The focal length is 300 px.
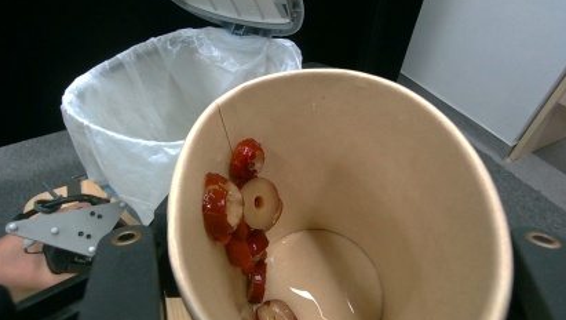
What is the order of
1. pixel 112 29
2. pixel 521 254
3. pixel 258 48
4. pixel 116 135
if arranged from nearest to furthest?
pixel 521 254 → pixel 116 135 → pixel 258 48 → pixel 112 29

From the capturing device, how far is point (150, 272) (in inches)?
2.28

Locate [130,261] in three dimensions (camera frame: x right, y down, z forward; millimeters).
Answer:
(-31, 21, 61)

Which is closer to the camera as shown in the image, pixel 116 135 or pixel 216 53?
pixel 116 135

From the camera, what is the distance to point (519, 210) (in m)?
1.166

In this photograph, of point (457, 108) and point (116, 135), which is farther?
point (457, 108)

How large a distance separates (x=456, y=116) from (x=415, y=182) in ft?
5.585

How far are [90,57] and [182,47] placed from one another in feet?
3.592

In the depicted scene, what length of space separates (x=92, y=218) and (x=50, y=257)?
6.4 centimetres

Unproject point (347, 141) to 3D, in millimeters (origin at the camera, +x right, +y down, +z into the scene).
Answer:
(25, -7, 114)

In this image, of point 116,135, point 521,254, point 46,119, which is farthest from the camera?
point 46,119

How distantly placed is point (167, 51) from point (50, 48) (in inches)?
44.04

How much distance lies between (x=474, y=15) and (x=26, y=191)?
6.896 feet

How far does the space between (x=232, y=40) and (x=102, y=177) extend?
0.208m

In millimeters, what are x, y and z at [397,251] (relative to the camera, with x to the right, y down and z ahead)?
(44, 35, 114)

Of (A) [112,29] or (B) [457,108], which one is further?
(B) [457,108]

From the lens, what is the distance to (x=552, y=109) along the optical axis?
118.9 cm

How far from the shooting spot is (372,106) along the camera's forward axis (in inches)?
3.75

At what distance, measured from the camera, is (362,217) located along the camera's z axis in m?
0.140

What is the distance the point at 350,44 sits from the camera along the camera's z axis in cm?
164.6

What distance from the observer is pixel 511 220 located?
1.137m

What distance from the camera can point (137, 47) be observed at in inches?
13.36

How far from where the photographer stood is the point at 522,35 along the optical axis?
45.70 inches
